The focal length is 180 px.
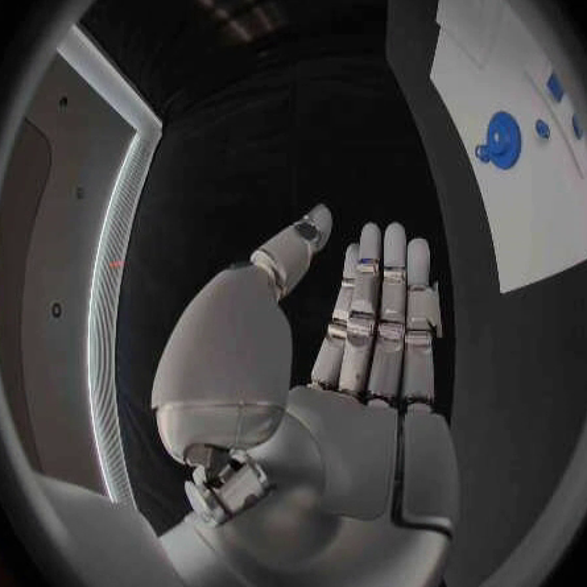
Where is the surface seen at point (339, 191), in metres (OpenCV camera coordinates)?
(0.122, -0.217, 0.440)

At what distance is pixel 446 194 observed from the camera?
0.272m

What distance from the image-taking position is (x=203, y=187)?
2.212 feet

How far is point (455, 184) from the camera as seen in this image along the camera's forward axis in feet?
0.762

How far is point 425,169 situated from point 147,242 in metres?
1.253

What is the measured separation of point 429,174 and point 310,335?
0.465m

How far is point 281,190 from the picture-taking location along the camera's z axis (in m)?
0.516

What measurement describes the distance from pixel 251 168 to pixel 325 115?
1.022ft

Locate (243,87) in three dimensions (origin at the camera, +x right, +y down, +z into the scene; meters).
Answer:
(-0.302, -0.936, 0.745)

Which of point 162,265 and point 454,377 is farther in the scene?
point 162,265

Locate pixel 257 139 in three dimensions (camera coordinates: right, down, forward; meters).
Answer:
(-0.146, -0.485, 0.602)

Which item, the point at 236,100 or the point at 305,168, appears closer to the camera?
the point at 305,168

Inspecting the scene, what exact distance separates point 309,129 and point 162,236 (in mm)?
768

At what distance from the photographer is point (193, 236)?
0.642 m

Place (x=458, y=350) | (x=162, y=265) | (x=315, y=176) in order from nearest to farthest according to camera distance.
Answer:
(x=458, y=350) < (x=315, y=176) < (x=162, y=265)

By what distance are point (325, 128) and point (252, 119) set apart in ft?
1.205

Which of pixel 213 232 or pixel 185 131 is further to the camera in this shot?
pixel 185 131

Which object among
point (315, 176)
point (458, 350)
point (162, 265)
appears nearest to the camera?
point (458, 350)

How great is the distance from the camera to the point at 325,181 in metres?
0.463

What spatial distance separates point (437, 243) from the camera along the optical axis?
316 mm

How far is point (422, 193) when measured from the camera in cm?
34.0

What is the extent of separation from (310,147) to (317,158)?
0.055m

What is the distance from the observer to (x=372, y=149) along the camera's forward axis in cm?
41.3
